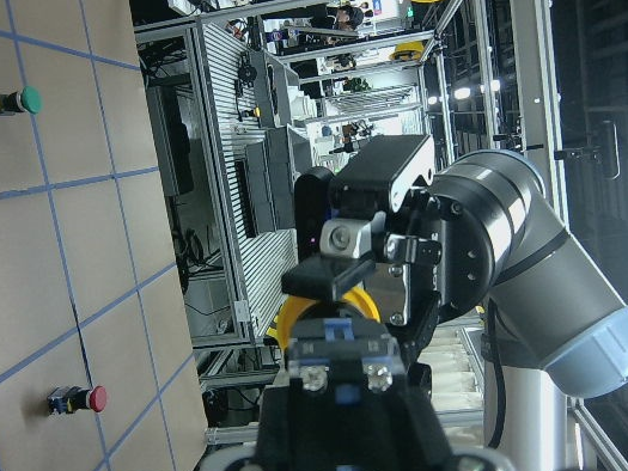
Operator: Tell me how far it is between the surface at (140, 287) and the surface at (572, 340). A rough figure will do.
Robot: About 38 in, straight-line.
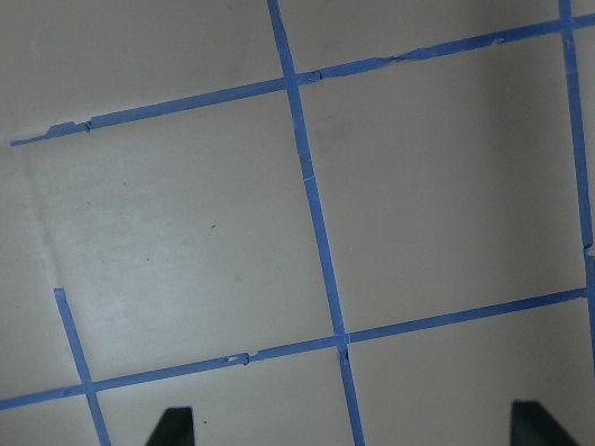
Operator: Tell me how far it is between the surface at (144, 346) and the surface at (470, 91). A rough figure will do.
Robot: About 15 in, straight-line.
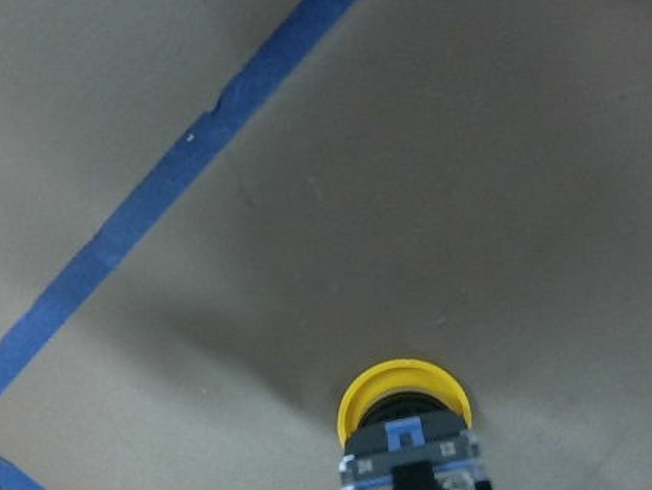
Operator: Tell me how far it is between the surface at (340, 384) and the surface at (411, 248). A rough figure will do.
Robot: About 2 in, straight-line.
